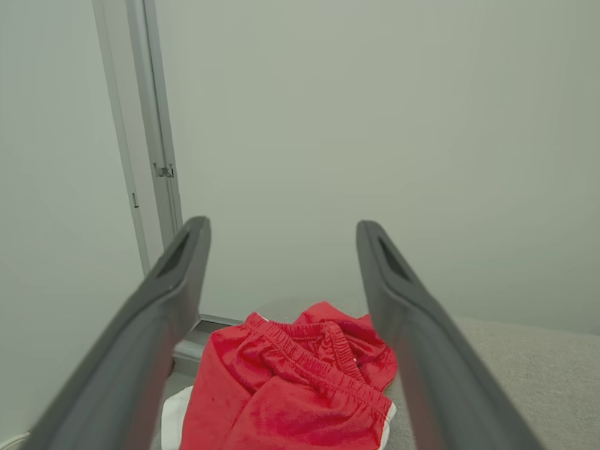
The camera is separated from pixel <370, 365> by 0.381 m.
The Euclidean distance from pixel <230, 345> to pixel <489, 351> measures 0.275 m.
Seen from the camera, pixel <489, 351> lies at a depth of 0.404 m.
